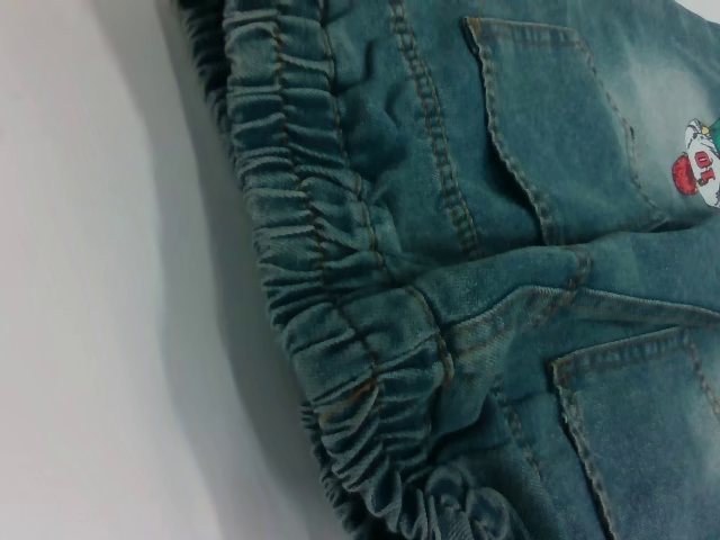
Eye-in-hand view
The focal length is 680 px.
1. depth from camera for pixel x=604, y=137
34.9 centimeters
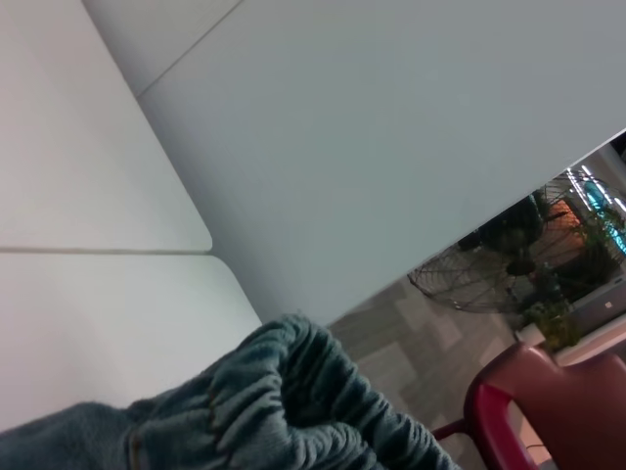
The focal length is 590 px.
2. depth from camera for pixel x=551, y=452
133.8 centimeters
